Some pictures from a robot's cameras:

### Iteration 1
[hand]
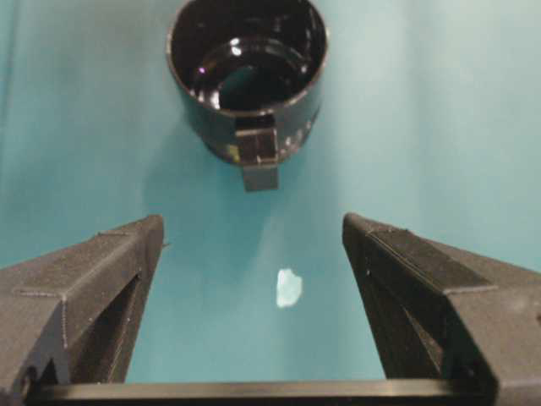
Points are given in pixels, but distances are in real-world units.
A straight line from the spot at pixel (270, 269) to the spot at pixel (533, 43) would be 20.3cm long.

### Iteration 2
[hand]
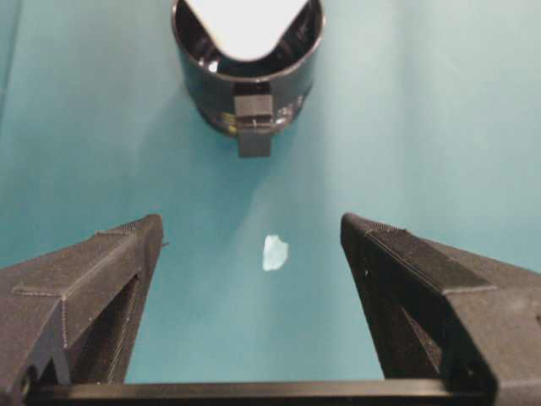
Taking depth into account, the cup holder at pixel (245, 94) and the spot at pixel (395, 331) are 14.1cm apart.

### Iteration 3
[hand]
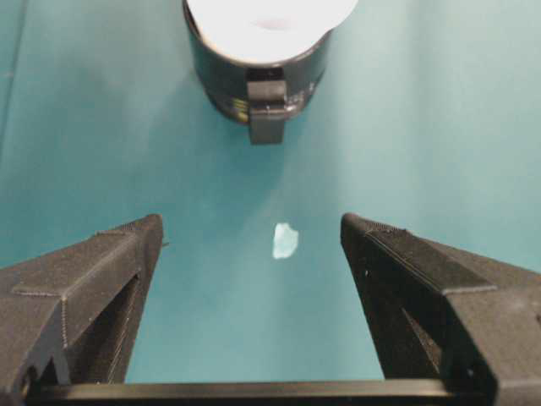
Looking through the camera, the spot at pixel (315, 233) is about 27.9cm away.
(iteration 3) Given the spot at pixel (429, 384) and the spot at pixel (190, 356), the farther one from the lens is the spot at pixel (190, 356).
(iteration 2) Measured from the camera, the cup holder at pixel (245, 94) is 24.1cm away.
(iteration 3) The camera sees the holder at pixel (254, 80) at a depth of 23.6cm.
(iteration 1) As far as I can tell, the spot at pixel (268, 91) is 29.3cm from the camera.
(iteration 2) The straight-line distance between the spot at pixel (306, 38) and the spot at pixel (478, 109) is 11.2cm.
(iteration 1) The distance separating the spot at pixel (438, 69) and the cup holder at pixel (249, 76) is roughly 10.8cm.
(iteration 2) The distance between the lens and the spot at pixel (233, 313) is 26.9cm.
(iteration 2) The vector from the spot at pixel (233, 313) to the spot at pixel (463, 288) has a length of 18.2cm.
